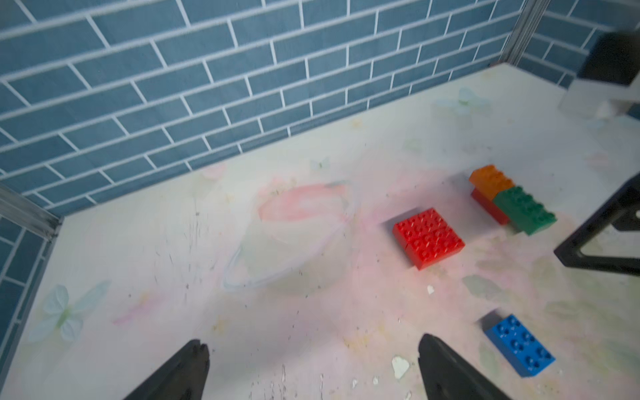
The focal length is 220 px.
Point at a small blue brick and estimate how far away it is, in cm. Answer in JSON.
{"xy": [527, 356], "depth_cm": 22.9}
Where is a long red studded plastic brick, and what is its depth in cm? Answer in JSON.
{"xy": [427, 239], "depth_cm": 29.9}
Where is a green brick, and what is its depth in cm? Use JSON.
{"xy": [525, 211], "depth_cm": 29.5}
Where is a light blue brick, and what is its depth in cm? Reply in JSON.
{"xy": [132, 61], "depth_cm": 35.5}
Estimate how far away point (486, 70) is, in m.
0.578
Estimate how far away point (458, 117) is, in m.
0.485
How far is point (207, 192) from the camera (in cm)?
44.6
